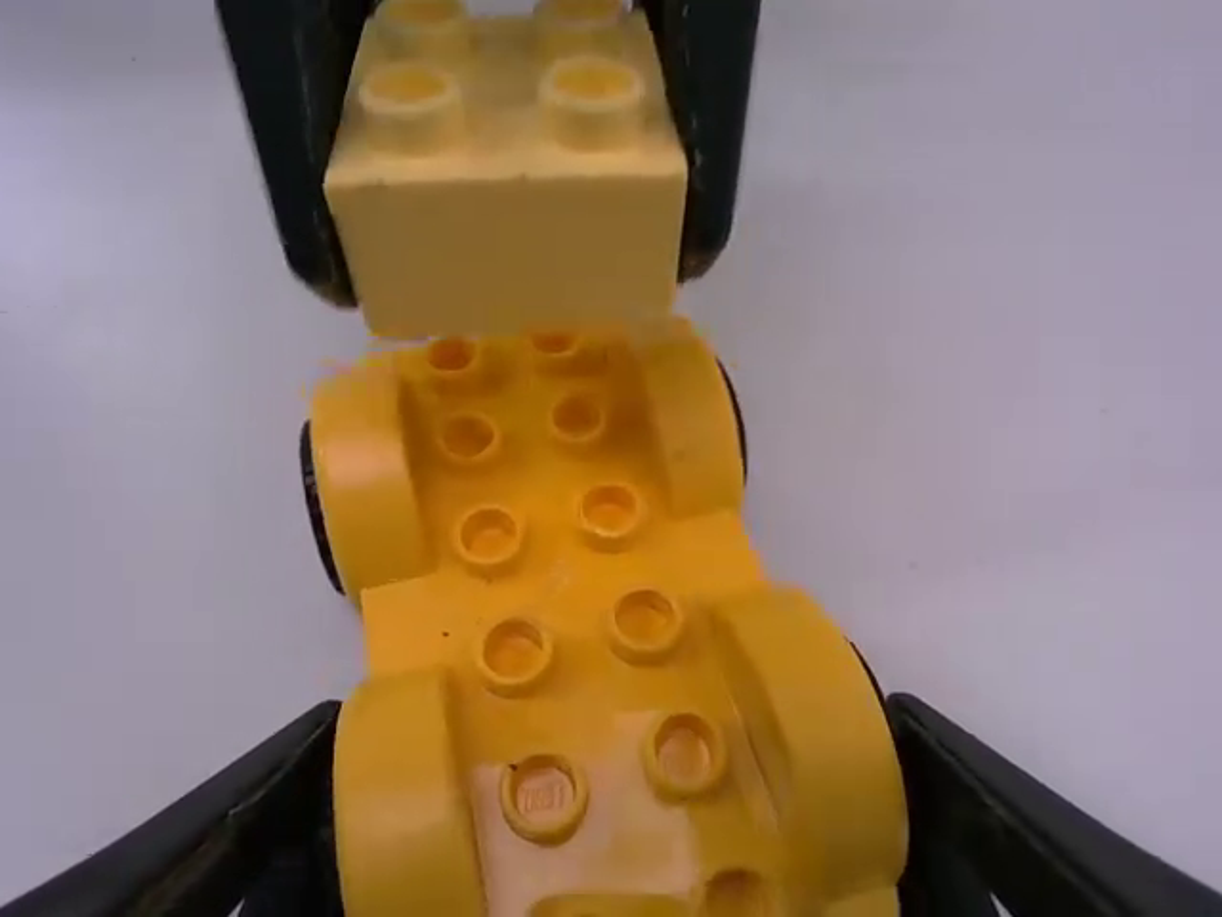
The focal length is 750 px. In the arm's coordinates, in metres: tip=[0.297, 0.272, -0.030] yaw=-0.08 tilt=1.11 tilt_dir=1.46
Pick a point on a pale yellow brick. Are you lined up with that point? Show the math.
Pale yellow brick: at (526, 251)
Where the gripper would land if it went straight down: (618, 742)
Gap right in the picture ≈ -0.010 m
Gap up in the picture ≈ 0.030 m
Picture right, in the arm's axes = (cos(yaw), sin(yaw)) = (cos(-0.08), sin(-0.08)) = (0.997, -0.080)
Picture up, in the arm's axes = (-sin(yaw), cos(yaw)) = (0.080, 0.997)
Move = gap right × picture right + gap up × picture up = -0.010 × (0.997, -0.080) + 0.030 × (0.080, 0.997) = (-0.008, 0.031) m
Target = tip + move = (0.297, 0.272) + (-0.008, 0.031) = (0.289, 0.303) m
Distance to move = √((-0.008)² + 0.031²) = 0.032 m
Lined up (within 0.02 m)? 0.032 ≥ 0.02, so no
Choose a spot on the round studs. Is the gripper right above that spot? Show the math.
Round studs: at (518, 656)
Where the gripper would land if it went straight down: (618, 742)
Gap right in the picture ≈ -0.011 m
Gap up in the picture ≈ 0.005 m
Picture right, in the arm's axes = (cos(yaw), sin(yaw)) = (cos(-0.08), sin(-0.08)) = (0.997, -0.080)
Picture up, in the arm's axes = (-sin(yaw), cos(yaw)) = (0.080, 0.997)
Move = gap right × picture right + gap up × picture up = -0.011 × (0.997, -0.080) + 0.005 × (0.080, 0.997) = (-0.011, 0.006) m
Target = tip + move = (0.297, 0.272) + (-0.011, 0.006) = (0.286, 0.278) m
Distance to move = √((-0.011)² + 0.006²) = 0.013 m
Lined up (within 0.02 m)? 0.013 < 0.02, so yes
